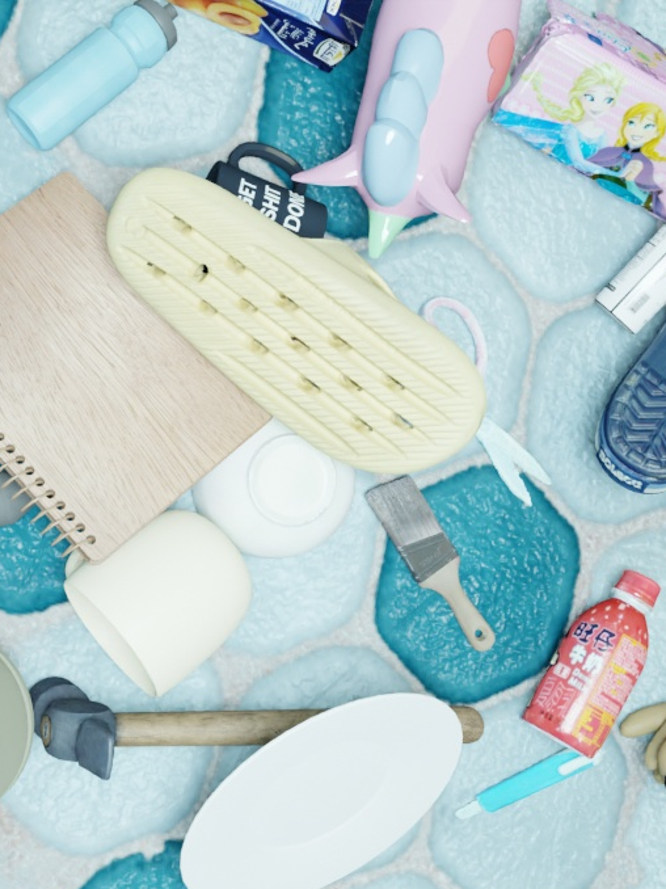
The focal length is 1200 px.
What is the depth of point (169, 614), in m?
0.737
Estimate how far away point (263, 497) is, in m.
0.783
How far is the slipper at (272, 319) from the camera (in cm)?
75.6
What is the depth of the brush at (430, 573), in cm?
87.6
